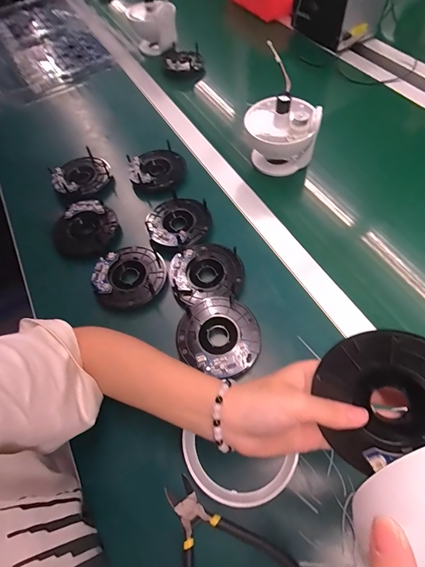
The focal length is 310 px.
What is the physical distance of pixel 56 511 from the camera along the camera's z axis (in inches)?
9.40

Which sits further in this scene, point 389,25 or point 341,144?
point 389,25

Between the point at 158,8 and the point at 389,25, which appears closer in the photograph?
the point at 158,8

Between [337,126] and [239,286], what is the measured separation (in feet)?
2.224

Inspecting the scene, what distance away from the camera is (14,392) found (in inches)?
9.32

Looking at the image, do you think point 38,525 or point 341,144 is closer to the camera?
point 38,525

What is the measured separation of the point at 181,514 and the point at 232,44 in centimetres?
141.3

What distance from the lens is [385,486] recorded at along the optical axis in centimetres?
15.3

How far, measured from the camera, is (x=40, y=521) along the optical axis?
220 mm

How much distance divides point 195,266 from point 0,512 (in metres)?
0.321

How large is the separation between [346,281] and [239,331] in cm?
38.1

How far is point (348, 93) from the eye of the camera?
2.587 feet

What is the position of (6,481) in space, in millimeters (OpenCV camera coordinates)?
(-151, 145, 230)

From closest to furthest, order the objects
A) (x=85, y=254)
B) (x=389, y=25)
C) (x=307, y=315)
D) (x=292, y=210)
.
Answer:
(x=307, y=315)
(x=85, y=254)
(x=292, y=210)
(x=389, y=25)

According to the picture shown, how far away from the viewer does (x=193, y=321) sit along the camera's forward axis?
400 millimetres

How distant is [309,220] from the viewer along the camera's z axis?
0.651m

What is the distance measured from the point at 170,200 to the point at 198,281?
0.169 metres

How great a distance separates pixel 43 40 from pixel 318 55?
79.2 centimetres

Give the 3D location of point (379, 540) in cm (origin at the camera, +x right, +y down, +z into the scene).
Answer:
(7.2, 11.0, 13.5)

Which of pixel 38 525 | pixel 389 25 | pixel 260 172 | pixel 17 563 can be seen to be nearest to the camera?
pixel 17 563

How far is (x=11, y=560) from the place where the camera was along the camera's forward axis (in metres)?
0.186

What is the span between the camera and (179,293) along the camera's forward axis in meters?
0.436

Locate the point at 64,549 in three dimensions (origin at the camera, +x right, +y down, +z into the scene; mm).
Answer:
(-103, 186, 220)
